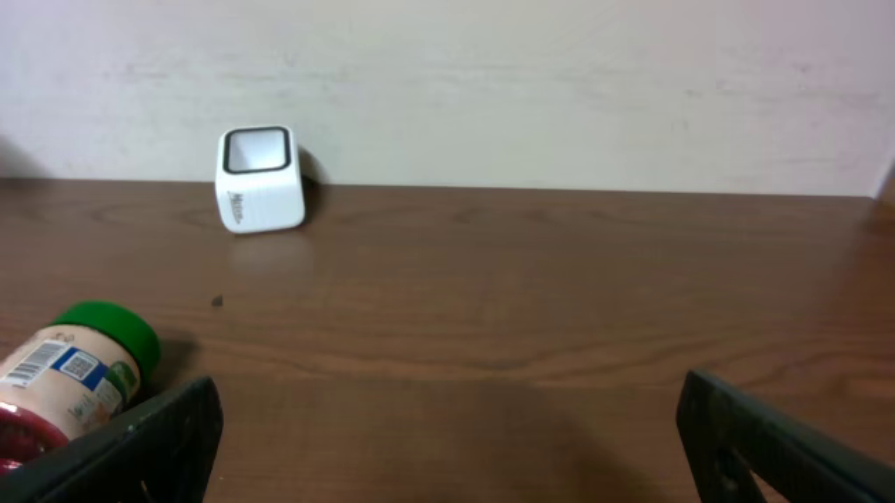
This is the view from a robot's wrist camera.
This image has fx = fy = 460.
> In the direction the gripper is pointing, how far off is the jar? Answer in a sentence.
Only counting the approach direction, the jar is forward of the fingertip plane by 12.0 centimetres.
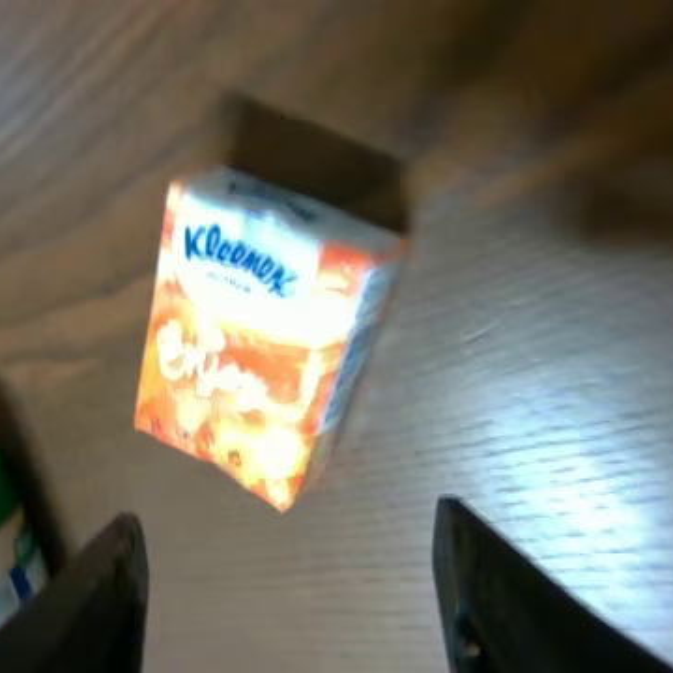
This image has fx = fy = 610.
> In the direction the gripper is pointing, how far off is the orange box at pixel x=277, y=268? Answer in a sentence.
Only counting the approach direction, the orange box is forward of the fingertip plane by 4.9 centimetres.
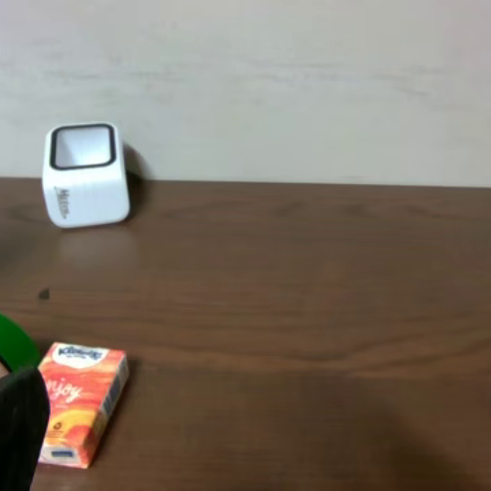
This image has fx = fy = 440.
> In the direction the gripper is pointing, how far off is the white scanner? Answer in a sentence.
Only counting the approach direction, the white scanner is forward of the fingertip plane by 39.8 centimetres.
